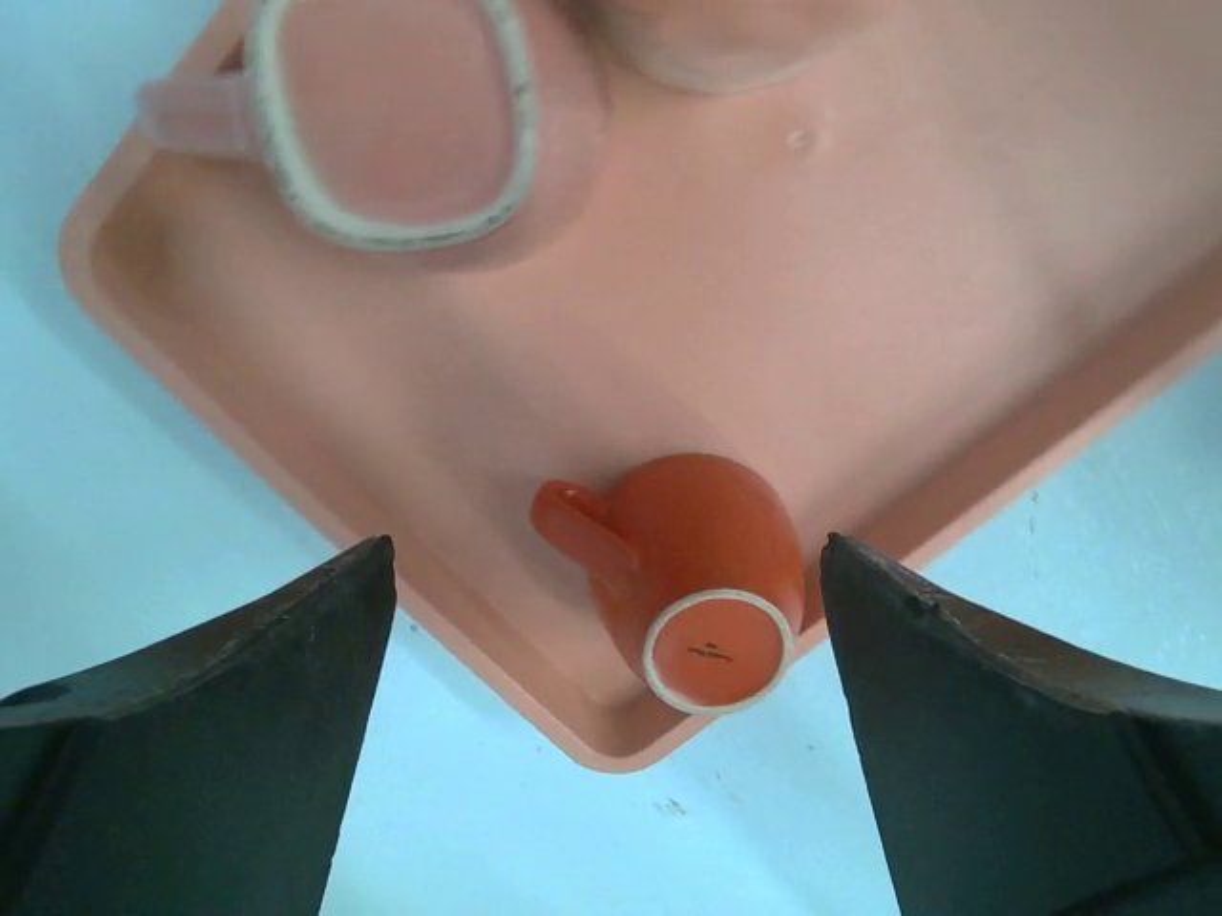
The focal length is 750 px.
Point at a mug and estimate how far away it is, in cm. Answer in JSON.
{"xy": [690, 552], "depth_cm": 18.8}
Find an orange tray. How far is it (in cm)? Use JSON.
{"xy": [884, 277], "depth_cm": 21.2}
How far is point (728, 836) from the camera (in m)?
0.302
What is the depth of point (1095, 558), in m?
0.261
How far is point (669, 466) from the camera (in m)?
0.219
